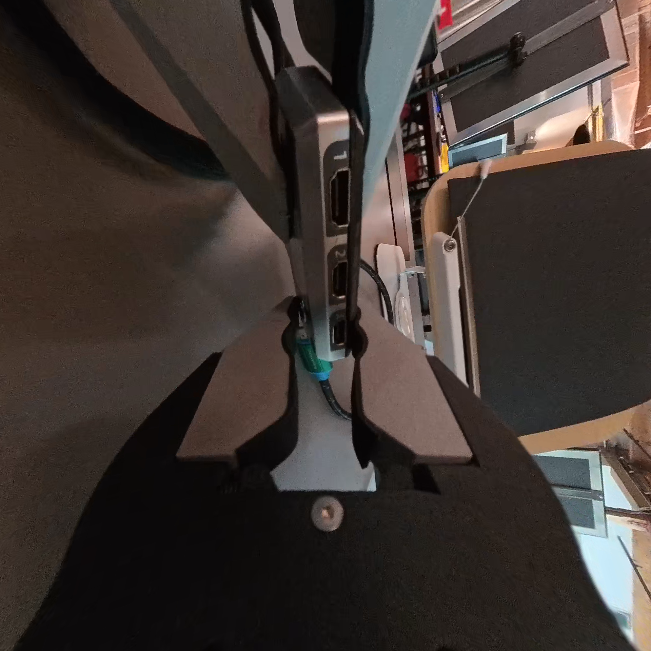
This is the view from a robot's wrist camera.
What's the distance from my viewpoint to the switch located at [317, 218]? A rough figure will do. Say it as you would aloud.
Answer:
seventy-five millimetres
The switch located at [317, 218] and pixel [522, 94]: distance? A rough figure will do. Say it as you would aloud.
Answer:
seven hundred ninety millimetres
Compare the depth of pixel [643, 401] and pixel [522, 94]; which is closer to the camera?
Answer:
pixel [643, 401]
depth from camera for pixel [118, 268]
A rough figure will do. Say it as you would aloud.
Answer:
ninety-eight millimetres
How far away from the viewer does pixel [142, 91] sit? A rough figure will do. Say it as you would aloud.
Answer:
one hundred ten millimetres
ok so pixel [636, 596] and pixel [504, 301], which one is further away from the camera in this shot
Answer:
pixel [636, 596]
Work out how far pixel [570, 399] is from the camera's viewpoint. A rough figure will do. Say it as you would aloud.
Answer:
three hundred fourteen millimetres
